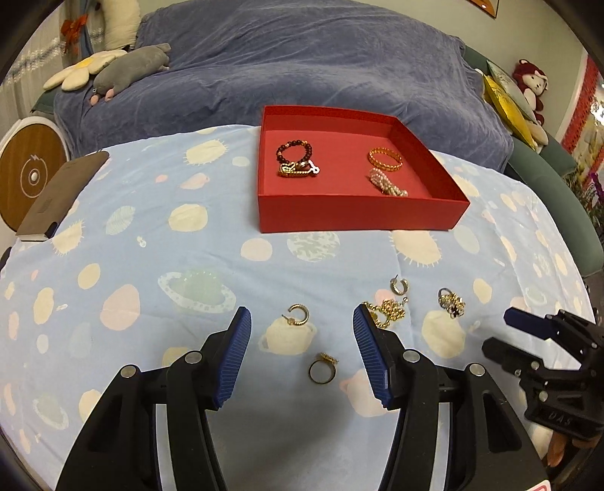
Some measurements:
> What's the distance from my viewpoint to point (203, 82)?
Approx. 61.3 cm
> Give me the depth of point (322, 191).
Approx. 27.6 cm
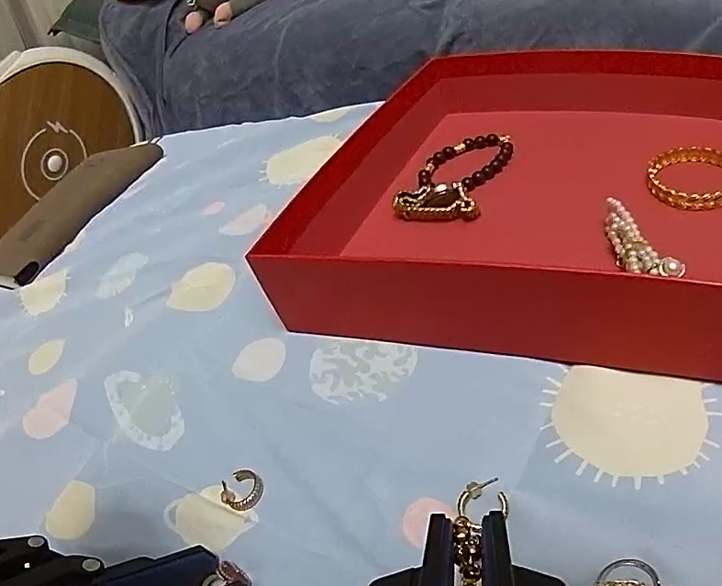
> What's the distance from my viewpoint to point (3, 343)?
Approx. 40.1 cm
> Give me the depth of point (99, 237).
Approx. 47.1 cm
